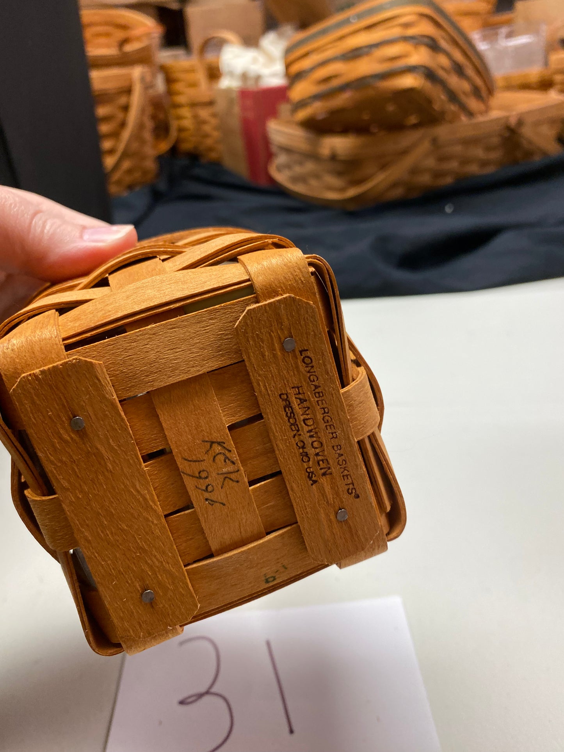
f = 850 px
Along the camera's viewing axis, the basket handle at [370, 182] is 1205 millimetres out.
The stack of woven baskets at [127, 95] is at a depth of 1380 millimetres.
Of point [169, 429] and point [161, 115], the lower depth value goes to point [169, 429].
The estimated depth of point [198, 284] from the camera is 564 millimetres.
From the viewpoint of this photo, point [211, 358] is 563 millimetres away.
